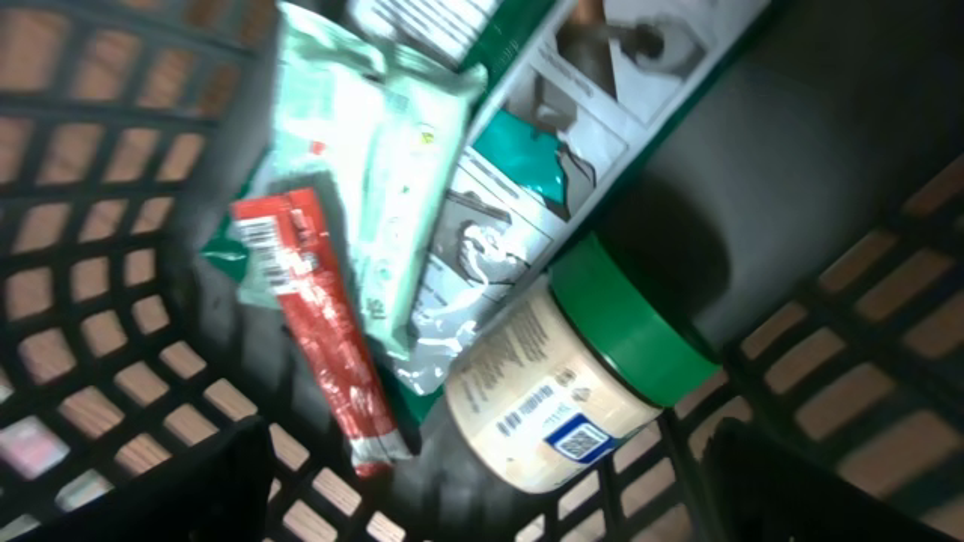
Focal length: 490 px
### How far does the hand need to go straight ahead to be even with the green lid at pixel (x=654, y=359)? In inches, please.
Estimated 2.1 inches.

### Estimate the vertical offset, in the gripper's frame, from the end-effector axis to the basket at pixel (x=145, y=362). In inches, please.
Move 2.6 inches down.

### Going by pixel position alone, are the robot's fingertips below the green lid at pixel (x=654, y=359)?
Yes.

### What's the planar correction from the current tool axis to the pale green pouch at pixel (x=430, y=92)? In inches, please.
Go 0.8 inches left and 2.1 inches up.

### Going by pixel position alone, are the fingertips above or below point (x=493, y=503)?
In the image, the fingertips are above point (x=493, y=503).

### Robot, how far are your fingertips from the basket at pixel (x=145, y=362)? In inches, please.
8.2 inches in a straight line.

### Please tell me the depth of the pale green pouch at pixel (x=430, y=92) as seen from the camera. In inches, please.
It's roughly 7.1 inches from the lens.

